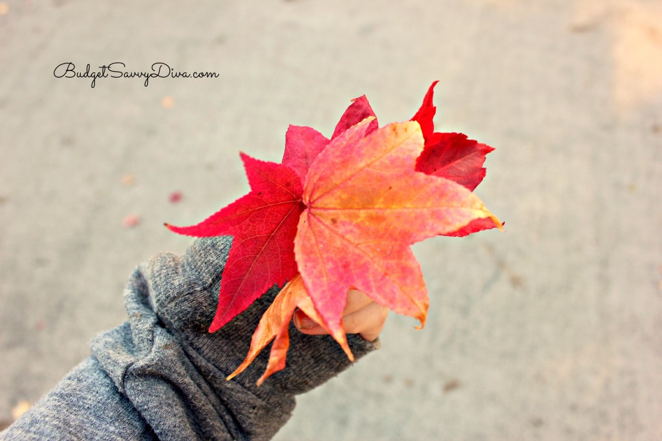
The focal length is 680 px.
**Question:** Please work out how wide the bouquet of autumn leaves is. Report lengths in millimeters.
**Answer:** roughly 223 mm

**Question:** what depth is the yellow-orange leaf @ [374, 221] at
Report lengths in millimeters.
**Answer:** roughly 466 mm

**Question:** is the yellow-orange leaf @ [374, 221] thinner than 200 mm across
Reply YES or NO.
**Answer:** YES

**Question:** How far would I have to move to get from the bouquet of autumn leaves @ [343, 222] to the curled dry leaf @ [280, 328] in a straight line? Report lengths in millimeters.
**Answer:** roughly 86 mm

